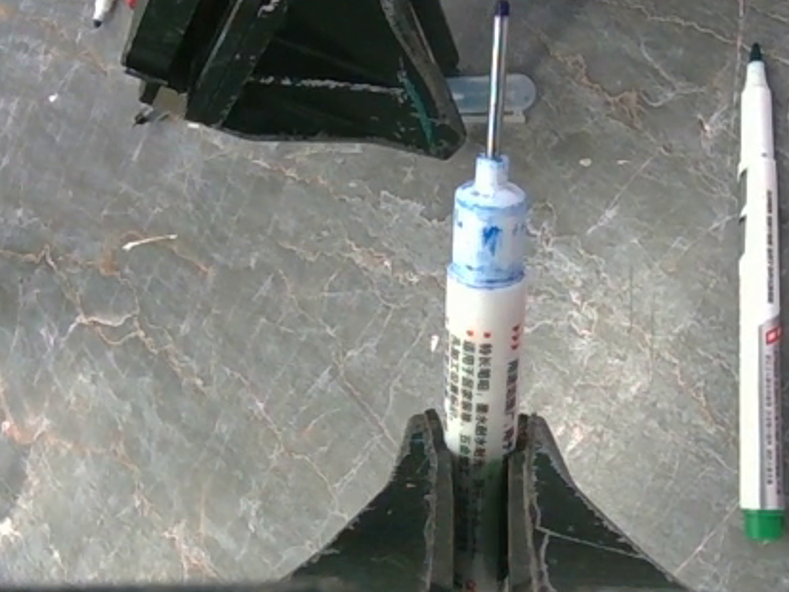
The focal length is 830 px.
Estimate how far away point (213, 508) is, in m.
0.306
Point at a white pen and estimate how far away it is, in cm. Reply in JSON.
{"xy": [755, 170], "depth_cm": 21.9}
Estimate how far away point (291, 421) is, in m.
0.295
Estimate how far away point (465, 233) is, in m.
0.105
